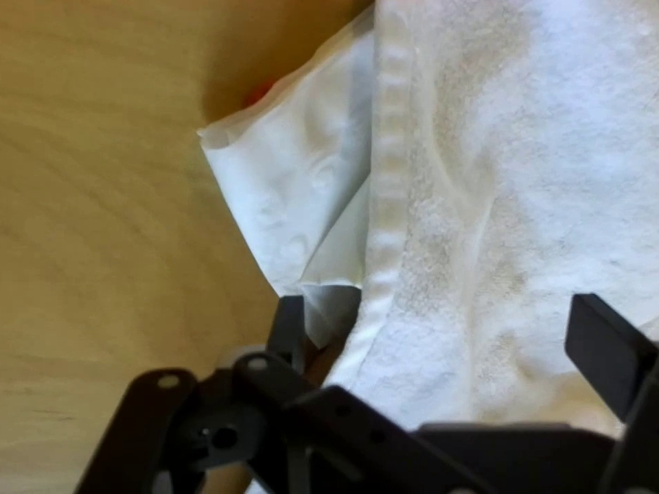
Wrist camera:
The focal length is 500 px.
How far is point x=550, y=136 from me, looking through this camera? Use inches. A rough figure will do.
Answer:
Looks like 9 in.
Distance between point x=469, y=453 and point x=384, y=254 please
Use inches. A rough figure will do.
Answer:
3 in
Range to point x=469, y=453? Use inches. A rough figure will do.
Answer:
Maybe 3 in.
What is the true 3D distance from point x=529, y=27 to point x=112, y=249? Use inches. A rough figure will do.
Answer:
They're about 7 in apart.
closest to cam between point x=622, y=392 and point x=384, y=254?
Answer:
Point x=622, y=392 is closest.
